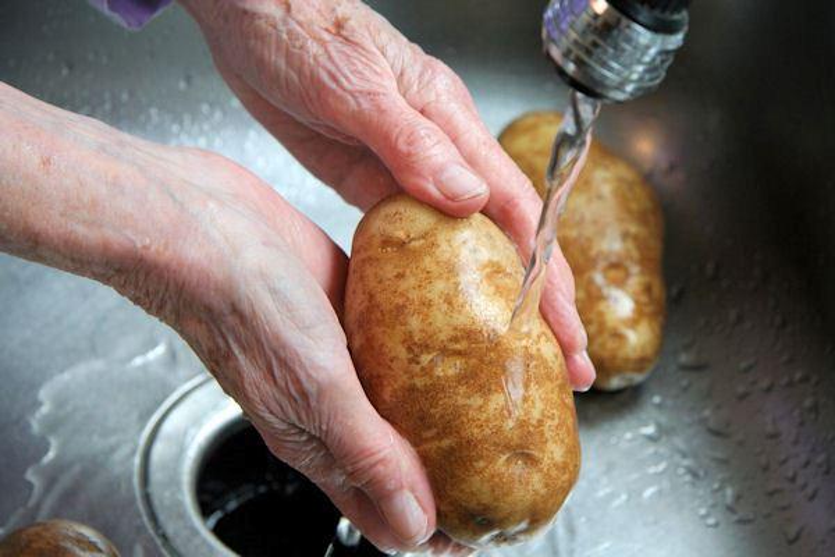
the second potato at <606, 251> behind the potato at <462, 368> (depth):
18.5 centimeters
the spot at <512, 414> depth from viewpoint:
52.8 centimeters
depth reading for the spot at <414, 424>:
53.0 centimeters
